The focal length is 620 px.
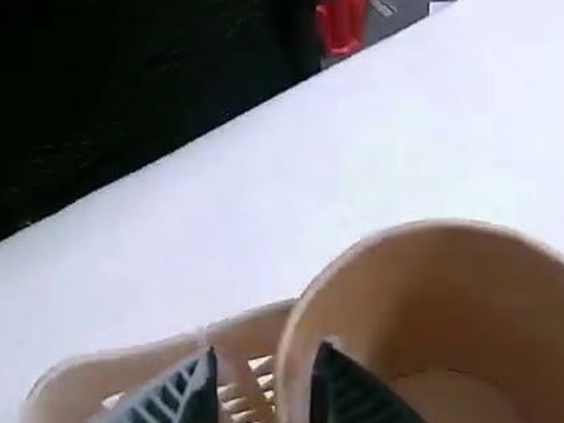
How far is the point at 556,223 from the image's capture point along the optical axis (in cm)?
34.4

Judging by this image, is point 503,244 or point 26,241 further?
point 26,241

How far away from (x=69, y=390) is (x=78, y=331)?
0.175m

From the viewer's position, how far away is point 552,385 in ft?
0.552

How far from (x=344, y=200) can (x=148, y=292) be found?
128 millimetres

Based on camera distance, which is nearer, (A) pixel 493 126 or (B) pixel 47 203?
(A) pixel 493 126

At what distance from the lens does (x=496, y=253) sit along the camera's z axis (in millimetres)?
160

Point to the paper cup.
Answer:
(471,383)

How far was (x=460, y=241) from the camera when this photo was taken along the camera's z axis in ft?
0.532

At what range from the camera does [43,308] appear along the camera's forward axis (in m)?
0.358

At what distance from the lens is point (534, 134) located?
0.377 metres

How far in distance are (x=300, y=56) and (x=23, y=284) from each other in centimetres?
42.7

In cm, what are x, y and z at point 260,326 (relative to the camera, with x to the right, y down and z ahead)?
(-0.6, 3.4, 18.1)

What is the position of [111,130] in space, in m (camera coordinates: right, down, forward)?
(-0.168, -0.079, 0.607)

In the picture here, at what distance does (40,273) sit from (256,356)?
22.7cm

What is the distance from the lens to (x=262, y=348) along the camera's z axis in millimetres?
190

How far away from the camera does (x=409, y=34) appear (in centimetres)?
43.4

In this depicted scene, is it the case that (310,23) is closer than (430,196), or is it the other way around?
(430,196)
